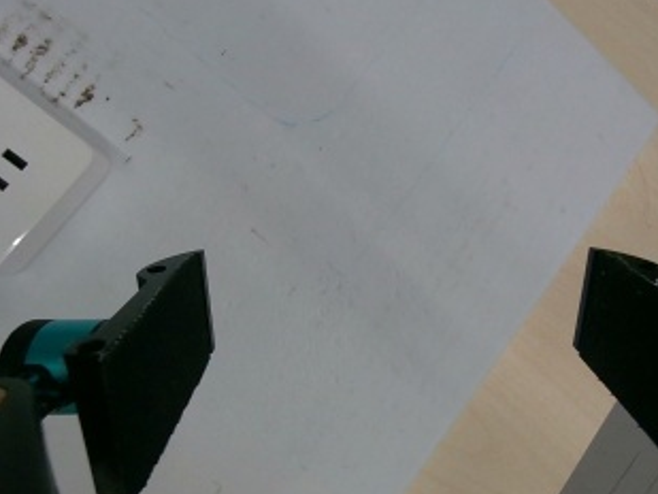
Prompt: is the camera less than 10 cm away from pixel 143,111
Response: no

